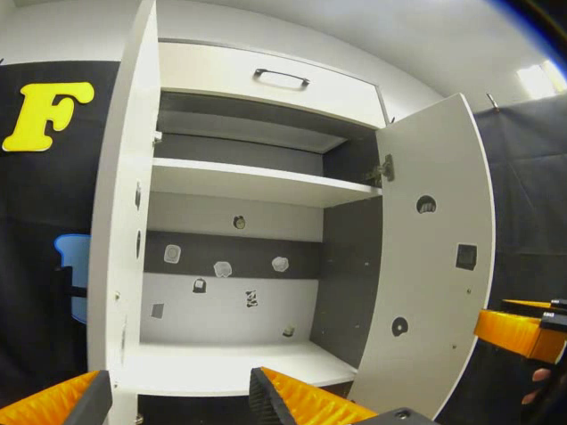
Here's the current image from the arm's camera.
Question: Estimate how far point (144, 68) lies from point (335, 259) in the physical scene.
(A) 29.9 centimeters
(B) 45.4 centimeters
(C) 104.6 centimeters
(D) 68.9 centimeters
Answer: D

Question: In this photo, does point (317, 296) lie less than 120 centimeters from the point the shot was taken from?
(A) Yes
(B) No
Answer: A

Question: Let me know the depth of point (187, 191).
(A) 66.6 centimeters
(B) 126.9 centimeters
Answer: A

Question: Range to point (144, 68)?
(A) 48.3 centimeters
(B) 23.0 centimeters
Answer: B

Question: Point (317, 296) and point (187, 191): distance?
(A) 34.3 centimeters
(B) 51.3 centimeters
(C) 76.8 centimeters
(D) 114.8 centimeters
Answer: B

Question: What's the distance from my viewpoint to point (267, 89)?
(A) 81.0 centimeters
(B) 124.0 centimeters
(C) 34.5 centimeters
(D) 52.8 centimeters
Answer: D

Question: Q: distance between point (205, 56) and point (267, 89)?
(A) 64.9 centimeters
(B) 30.7 centimeters
(C) 6.9 centimeters
(D) 14.6 centimeters
Answer: D

